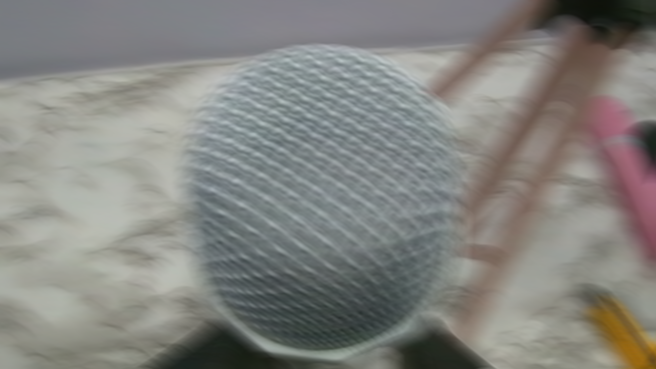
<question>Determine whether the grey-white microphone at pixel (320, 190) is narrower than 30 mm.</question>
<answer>no</answer>
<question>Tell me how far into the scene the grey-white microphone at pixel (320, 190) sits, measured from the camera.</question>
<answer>About 79 mm.</answer>
